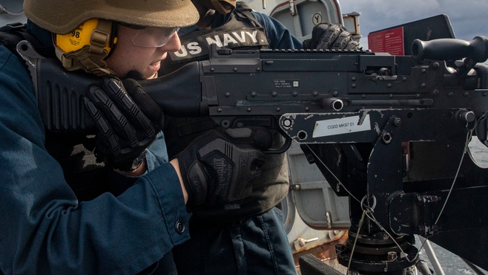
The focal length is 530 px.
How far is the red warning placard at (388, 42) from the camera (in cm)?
258.8
